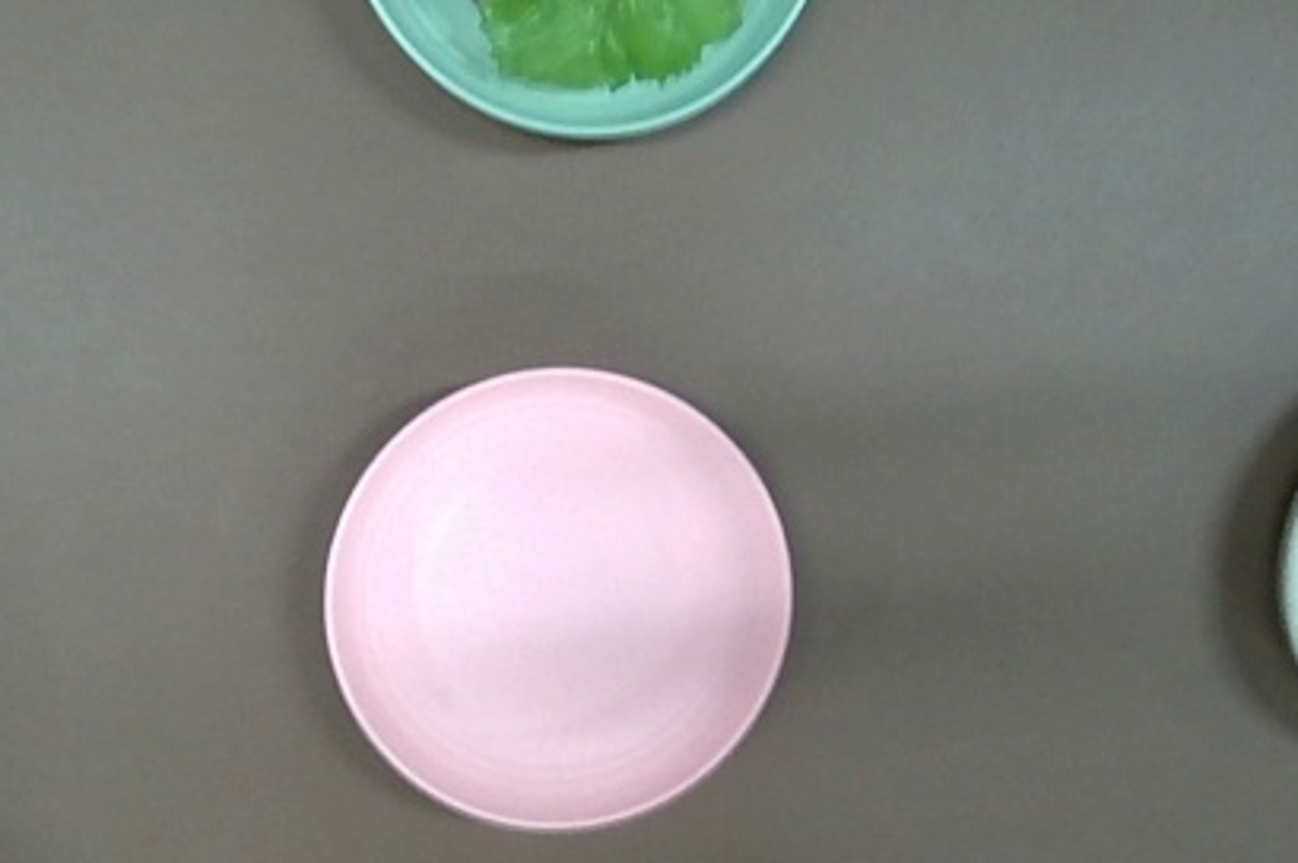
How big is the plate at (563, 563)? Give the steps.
Physical size ≈ 20.3 cm
Edge pixels: (325, 599), (788, 599)
Size in the image = 788 - 325 = 463 px
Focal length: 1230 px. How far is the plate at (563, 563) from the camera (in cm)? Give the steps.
Distance = focal length · physical size / size in the image = 1230 · 20.3 / 463 = 53.9 cm
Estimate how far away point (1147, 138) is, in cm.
53.6
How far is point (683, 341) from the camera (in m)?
0.533
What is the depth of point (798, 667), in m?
0.568
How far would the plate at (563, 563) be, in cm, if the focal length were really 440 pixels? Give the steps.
Distance = focal length · physical size / size in the image = 440 · 20.3 / 463 = 19.3 cm
